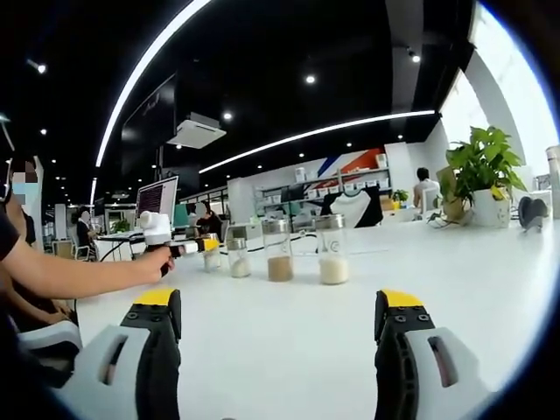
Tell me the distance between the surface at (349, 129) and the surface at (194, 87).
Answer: 3.74 m
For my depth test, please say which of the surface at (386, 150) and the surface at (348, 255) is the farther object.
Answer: The surface at (386, 150)
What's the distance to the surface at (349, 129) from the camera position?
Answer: 4.22 m
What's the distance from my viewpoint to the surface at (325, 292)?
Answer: 0.27 m
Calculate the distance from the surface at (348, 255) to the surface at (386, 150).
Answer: 5.01 m
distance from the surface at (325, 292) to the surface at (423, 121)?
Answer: 5.17 m
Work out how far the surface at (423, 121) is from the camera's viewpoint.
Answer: 3.15 m
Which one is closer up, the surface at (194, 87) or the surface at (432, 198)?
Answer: The surface at (432, 198)
